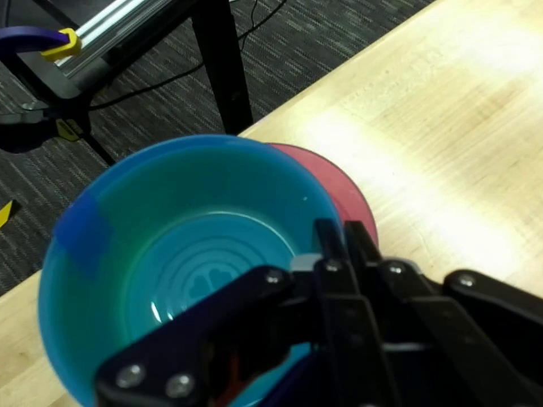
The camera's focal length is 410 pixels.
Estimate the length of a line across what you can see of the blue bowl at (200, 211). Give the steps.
True size ≈ 12.4 cm
Edges: (40, 329), (289, 157)
Apparent size = √((289 − 40)² + (329 − 157)²) = 303 px
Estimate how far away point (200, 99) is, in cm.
145.7
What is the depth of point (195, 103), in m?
1.452
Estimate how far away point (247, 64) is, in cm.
149.9
